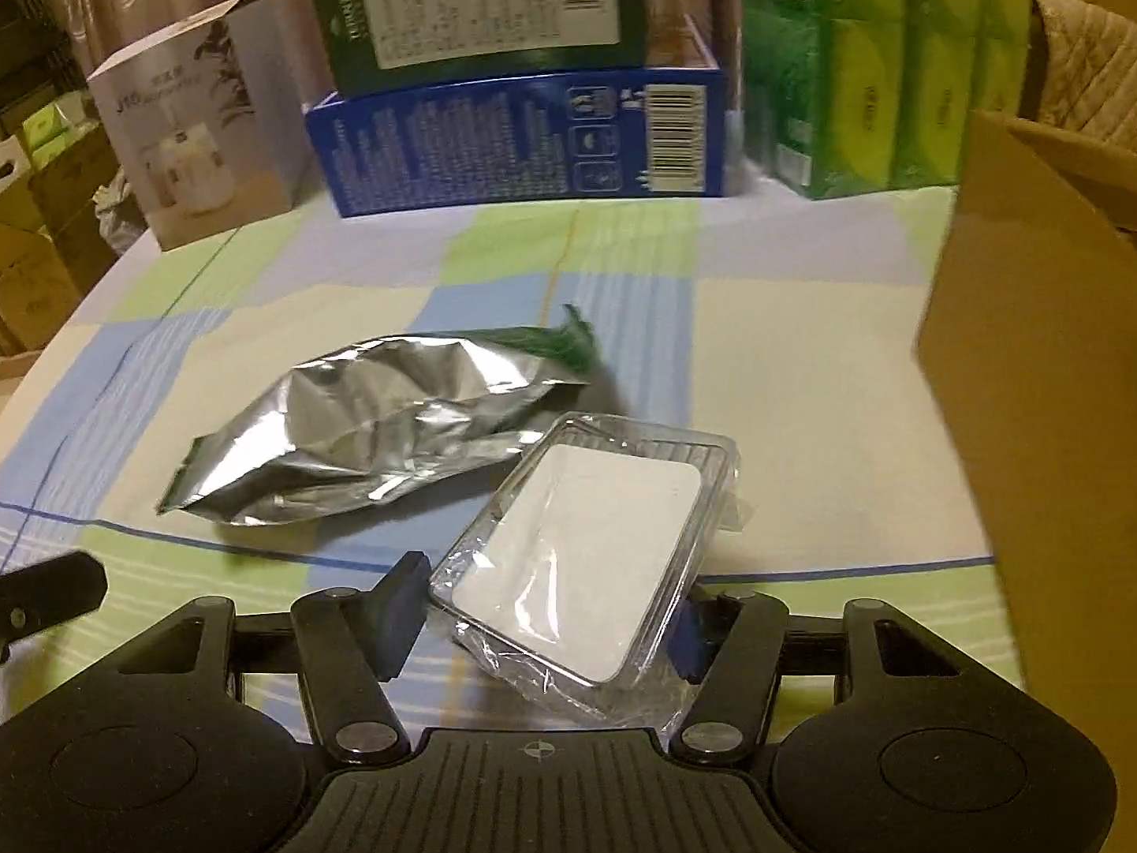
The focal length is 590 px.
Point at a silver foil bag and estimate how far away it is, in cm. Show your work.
Position in the image: (367, 423)
Endpoints: (347, 346), (402, 495)
Size in the image = sqrt((402 - 347)**2 + (495 - 346)**2) = 159 px
Actual size ~ 6.3 cm
Depth = focal length * actual size / size in the image = 590 * 6.3 / 159 = 23.4 cm
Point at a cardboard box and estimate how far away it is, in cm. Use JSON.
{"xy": [200, 113], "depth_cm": 35.0}
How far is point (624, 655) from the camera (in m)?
0.108
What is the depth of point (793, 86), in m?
0.310
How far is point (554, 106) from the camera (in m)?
0.326
